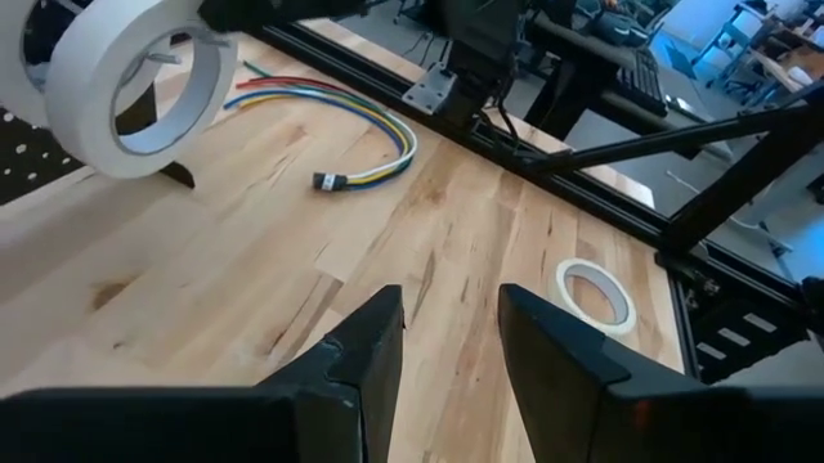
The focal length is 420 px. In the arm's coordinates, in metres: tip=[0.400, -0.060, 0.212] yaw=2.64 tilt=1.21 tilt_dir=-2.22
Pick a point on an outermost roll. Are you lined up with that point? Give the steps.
Outermost roll: at (21, 90)
Going straight down, the gripper lands: below the picture
Offset right in the picture ≈ -0.193 m
Offset up in the picture ≈ 0.131 m
Picture right, in the arm's axes = (cos(yaw), sin(yaw)) = (cos(2.64), sin(2.64)) = (-0.877, 0.481)
Picture up, in the arm's axes = (-sin(yaw), cos(yaw)) = (-0.481, -0.877)
Move = offset right · picture right + offset up · picture up = -0.193 · (-0.877, 0.481) + 0.131 · (-0.481, -0.877) = (0.106, -0.208) m
New position = tip + move = (0.400, -0.060) + (0.106, -0.208) = (0.506, -0.268) m
Length of the move = √(0.106² + (-0.208)²) = 0.233 m
Lined up (within 0.02 m)? 0.233 ≥ 0.02, so no
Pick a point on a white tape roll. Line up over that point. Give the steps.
White tape roll: at (576, 268)
Going straight down, the gripper lands: below the picture
Offset right in the picture ≈ 0.263 m
Offset up in the picture ≈ 0.269 m
Picture right, in the arm's axes = (cos(yaw), sin(yaw)) = (cos(2.64), sin(2.64)) = (-0.877, 0.481)
Picture up, in the arm's axes = (-sin(yaw), cos(yaw)) = (-0.481, -0.877)
Move = offset right · picture right + offset up · picture up = 0.263 · (-0.877, 0.481) + 0.269 · (-0.481, -0.877) = (-0.360, -0.109) m
New position = tip + move = (0.400, -0.060) + (-0.360, -0.109) = (0.040, -0.169) m
Length of the move = √((-0.360)² + (-0.109)²) = 0.376 m
Already lined up (within 0.02 m)? 0.376 ≥ 0.02, so no
